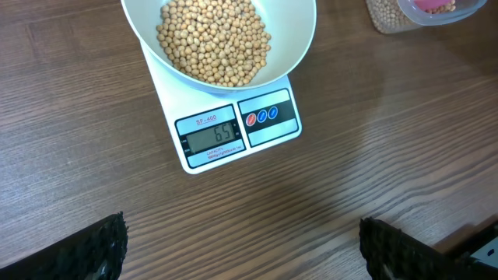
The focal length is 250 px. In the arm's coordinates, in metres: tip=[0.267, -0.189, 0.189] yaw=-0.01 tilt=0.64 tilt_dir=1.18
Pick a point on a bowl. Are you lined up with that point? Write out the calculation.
Bowl: pixel (288, 15)
Where the gripper would land if it went straight down: (202, 191)
Gap right in the image ~ 0.078 m
Gap up in the image ~ 0.189 m
Image right, in the arm's axes = (cos(yaw), sin(yaw)) = (cos(-0.01), sin(-0.01)) = (1.000, -0.010)
Image up, in the arm's axes = (-sin(yaw), cos(yaw)) = (0.010, 1.000)
Move = gap right * image right + gap up * image up = 0.078 * (1.000, -0.010) + 0.189 * (0.010, 1.000) = (0.080, 0.188) m
Goal = tip + move = (0.267, -0.189) + (0.080, 0.188) = (0.347, -0.001) m
Length of the move = sqrt(0.080**2 + 0.188**2) = 0.204 m
Lined up (within 0.02 m)? 0.204 >= 0.02, so no
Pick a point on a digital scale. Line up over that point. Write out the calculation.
Digital scale: pixel (226, 125)
Where the gripper would land if it went straight down: (202, 191)
Gap right in the image ~ 0.022 m
Gap up in the image ~ 0.075 m
Image right, in the arm's axes = (cos(yaw), sin(yaw)) = (cos(-0.01), sin(-0.01)) = (1.000, -0.010)
Image up, in the arm's axes = (-sin(yaw), cos(yaw)) = (0.010, 1.000)
Move = gap right * image right + gap up * image up = 0.022 * (1.000, -0.010) + 0.075 * (0.010, 1.000) = (0.023, 0.075) m
Goal = tip + move = (0.267, -0.189) + (0.023, 0.075) = (0.290, -0.114) m
Length of the move = sqrt(0.023**2 + 0.075**2) = 0.078 m
Already lined up (within 0.02 m)? 0.078 >= 0.02, so no
